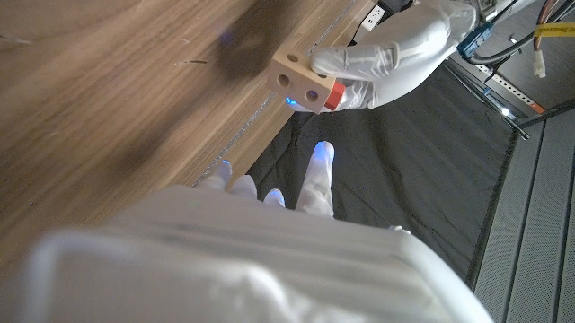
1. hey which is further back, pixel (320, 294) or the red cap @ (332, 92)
The red cap @ (332, 92).
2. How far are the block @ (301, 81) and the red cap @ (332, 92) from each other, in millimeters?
32 millimeters.
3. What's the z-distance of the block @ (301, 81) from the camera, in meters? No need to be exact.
0.18 meters.
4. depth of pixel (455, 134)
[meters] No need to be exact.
0.80 meters.
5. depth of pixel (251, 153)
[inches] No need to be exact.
21 inches.
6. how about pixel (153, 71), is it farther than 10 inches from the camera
No.
